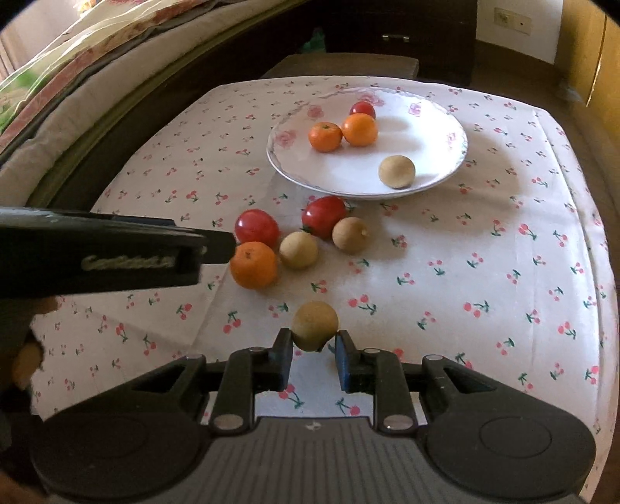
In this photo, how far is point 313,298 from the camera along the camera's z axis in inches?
7.86

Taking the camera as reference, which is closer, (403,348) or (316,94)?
(403,348)

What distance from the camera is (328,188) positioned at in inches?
9.21

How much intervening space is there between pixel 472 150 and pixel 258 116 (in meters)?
0.27

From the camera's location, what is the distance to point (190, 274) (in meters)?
0.10

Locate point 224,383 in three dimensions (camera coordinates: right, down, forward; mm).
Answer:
(-24, 32, 73)

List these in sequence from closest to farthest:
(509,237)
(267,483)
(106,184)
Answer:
1. (267,483)
2. (509,237)
3. (106,184)

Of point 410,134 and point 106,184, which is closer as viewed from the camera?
point 410,134

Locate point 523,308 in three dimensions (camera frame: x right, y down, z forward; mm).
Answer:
(150, 28, 164)

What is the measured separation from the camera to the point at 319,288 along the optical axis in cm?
20.3

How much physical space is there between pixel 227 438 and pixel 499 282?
0.20 m

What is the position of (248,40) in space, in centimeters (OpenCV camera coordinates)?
(-15.1, -53.8, 51.2)

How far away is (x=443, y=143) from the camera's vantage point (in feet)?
0.77

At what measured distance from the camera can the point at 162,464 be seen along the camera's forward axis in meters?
0.04

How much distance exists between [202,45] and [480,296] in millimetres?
621

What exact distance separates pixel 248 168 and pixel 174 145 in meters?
0.15

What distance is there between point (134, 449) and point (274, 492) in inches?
1.16

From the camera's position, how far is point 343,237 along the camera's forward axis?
19.9cm

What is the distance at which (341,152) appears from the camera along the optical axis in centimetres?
26.3

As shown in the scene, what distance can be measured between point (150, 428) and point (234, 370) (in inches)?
1.38

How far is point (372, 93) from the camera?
27.8 cm

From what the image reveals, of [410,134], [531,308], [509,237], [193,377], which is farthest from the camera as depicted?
[410,134]

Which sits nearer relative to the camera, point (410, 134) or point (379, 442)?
point (379, 442)
